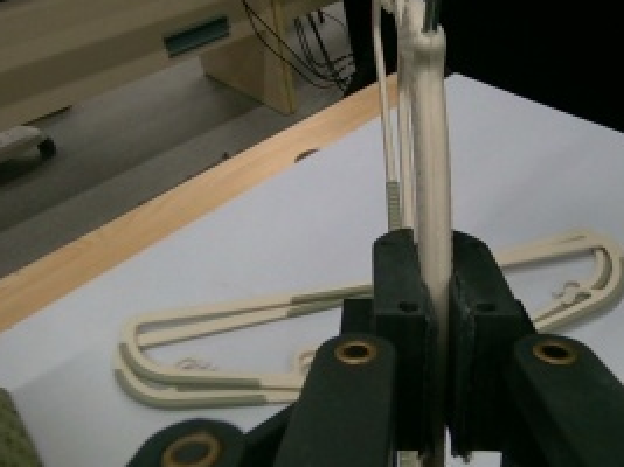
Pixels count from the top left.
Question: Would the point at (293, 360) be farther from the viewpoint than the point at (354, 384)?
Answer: Yes

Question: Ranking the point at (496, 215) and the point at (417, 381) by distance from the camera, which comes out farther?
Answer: The point at (496, 215) is further.

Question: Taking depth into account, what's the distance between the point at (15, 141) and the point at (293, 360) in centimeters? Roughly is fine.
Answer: Somewhere around 171cm.

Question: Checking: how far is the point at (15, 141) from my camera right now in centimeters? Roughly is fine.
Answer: It's 176cm away.

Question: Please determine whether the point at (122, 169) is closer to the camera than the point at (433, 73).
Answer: No

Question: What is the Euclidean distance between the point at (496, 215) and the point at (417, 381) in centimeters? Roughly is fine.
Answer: Around 43cm, point to point.

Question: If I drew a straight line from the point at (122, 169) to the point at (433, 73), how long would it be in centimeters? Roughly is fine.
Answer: My estimate is 180cm.

